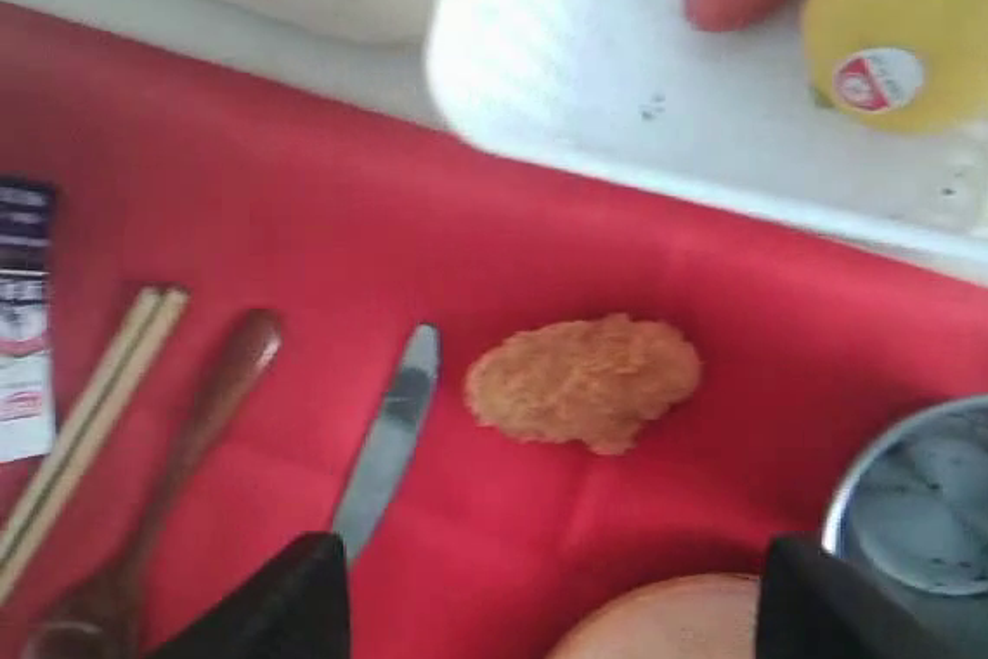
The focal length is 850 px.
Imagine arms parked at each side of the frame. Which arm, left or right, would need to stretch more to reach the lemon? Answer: left
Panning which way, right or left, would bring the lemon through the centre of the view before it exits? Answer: right
